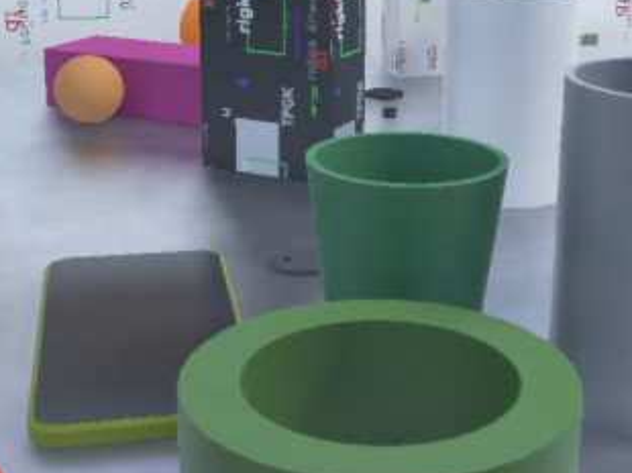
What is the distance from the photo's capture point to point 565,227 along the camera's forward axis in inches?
15.71

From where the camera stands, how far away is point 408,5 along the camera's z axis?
90.5cm

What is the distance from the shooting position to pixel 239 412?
0.312 meters

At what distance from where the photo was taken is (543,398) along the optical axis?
31.8cm

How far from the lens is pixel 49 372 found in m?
0.427

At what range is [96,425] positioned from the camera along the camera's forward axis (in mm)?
392

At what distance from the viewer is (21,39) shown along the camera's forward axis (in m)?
0.998

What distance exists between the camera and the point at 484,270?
0.409 meters

